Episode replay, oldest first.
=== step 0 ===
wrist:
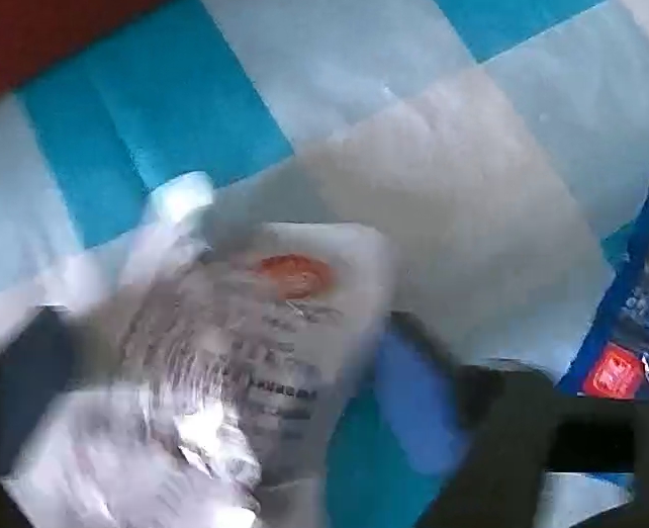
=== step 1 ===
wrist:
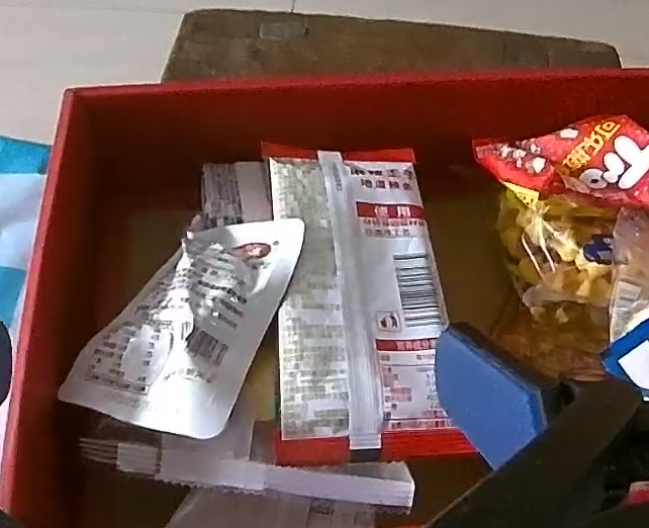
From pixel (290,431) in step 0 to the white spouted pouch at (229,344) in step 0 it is 2.0 centimetres.
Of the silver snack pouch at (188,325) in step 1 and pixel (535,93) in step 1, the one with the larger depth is pixel (535,93) in step 1.
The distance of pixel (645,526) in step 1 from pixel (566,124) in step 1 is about 28.3 centimetres.
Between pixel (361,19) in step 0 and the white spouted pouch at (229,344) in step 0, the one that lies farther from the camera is pixel (361,19) in step 0.
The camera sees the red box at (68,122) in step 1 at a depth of 27.4 centimetres.
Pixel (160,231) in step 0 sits 15.4 centimetres from the camera.
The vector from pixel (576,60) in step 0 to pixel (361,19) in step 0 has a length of 5.9 centimetres.
